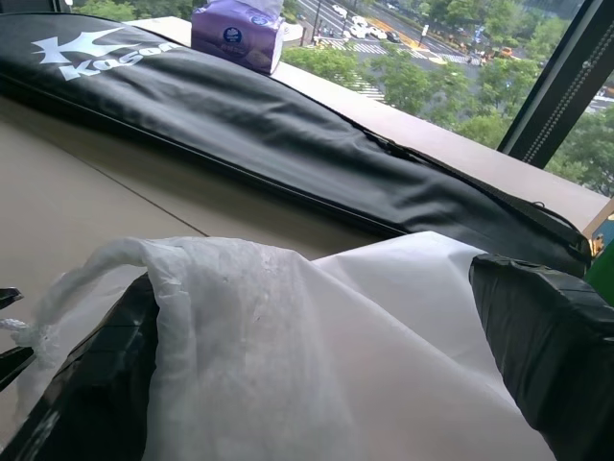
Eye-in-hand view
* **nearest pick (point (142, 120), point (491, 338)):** Point (491, 338).
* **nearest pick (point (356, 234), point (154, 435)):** Point (154, 435).
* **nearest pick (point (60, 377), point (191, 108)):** Point (60, 377).
